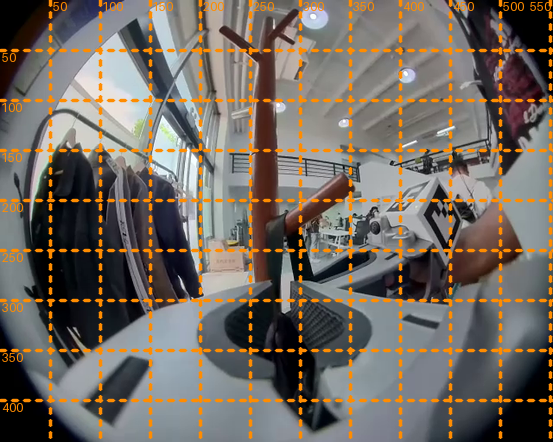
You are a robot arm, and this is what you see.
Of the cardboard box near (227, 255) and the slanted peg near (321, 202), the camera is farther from the cardboard box.
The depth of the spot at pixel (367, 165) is 526.7 cm.
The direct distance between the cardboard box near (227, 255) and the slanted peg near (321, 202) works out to 274.0 cm.
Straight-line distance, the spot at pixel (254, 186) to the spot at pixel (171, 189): 71.0 cm.
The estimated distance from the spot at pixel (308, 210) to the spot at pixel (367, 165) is 717.7 cm.
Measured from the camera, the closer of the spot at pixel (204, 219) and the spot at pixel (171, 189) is the spot at pixel (171, 189).
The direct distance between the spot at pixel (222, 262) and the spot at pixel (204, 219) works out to 106.3 cm.
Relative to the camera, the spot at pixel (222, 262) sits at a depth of 248.2 cm.
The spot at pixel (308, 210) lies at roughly 11.1 cm from the camera.
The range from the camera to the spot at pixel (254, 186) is 13.6 cm.
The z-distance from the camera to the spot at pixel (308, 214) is 11.4 cm.
